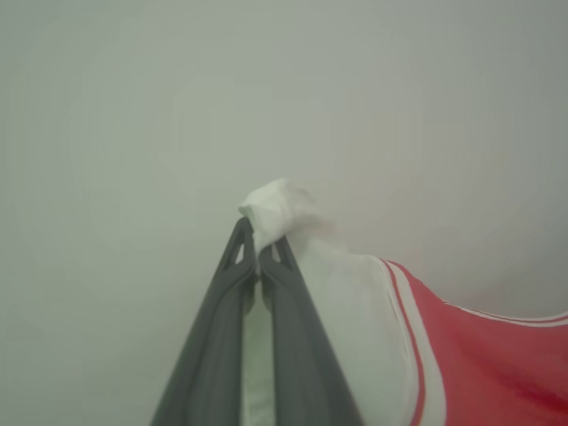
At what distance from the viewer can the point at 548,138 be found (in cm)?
32.4

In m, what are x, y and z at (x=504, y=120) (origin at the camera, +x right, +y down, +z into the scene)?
(0.231, -0.097, 0.304)

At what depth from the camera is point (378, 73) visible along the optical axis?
0.904ft

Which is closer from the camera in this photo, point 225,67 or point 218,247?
point 225,67

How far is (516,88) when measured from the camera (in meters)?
0.31

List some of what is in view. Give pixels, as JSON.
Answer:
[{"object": "garment", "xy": [515, 367]}]

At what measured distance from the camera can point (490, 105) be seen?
0.30 m

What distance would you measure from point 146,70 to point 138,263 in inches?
7.19

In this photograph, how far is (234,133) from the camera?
10.52 inches

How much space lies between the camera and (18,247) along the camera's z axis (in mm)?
261

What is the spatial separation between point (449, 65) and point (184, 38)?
256mm

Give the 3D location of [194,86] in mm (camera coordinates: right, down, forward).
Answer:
(-82, -115, 254)

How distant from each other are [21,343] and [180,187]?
0.798ft

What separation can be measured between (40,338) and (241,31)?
370 mm

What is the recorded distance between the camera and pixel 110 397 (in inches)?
12.79

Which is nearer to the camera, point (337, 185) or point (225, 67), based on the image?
point (225, 67)

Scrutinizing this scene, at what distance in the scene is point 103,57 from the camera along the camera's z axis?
23.8 cm
